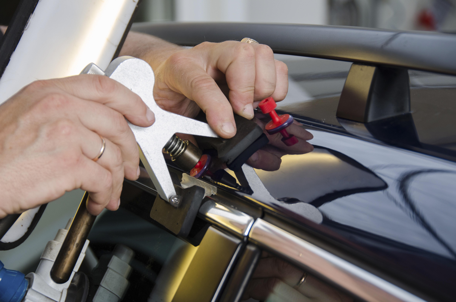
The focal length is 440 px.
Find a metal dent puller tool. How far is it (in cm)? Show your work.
Pixel: (147, 153)
Edges: (61, 283), (153, 73)
Size in pixels = √((153 - 61)² + (283 - 73)²) = 229 px
True size ≈ 20.5 cm
Depth = focal length · true size / size in pixels = 440 · 20.5 / 229 = 39.4 cm
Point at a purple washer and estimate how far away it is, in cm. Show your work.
Pixel: (281, 126)
Edges: (269, 133), (293, 119)
Size in pixels = √((293 - 269)² + (133 - 119)²) = 28 px
True size ≈ 2.8 cm
Depth = focal length · true size / size in pixels = 440 · 2.8 / 28 = 44.0 cm
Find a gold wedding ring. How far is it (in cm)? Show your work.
Pixel: (101, 149)
Edges: (96, 161), (104, 138)
Size in pixels = √((104 - 96)² + (161 - 138)²) = 24 px
True size ≈ 2.0 cm
Depth = focal length · true size / size in pixels = 440 · 2.0 / 24 = 36.7 cm
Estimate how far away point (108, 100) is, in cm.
35.7
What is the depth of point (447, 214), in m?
0.30
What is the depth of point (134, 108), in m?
0.36
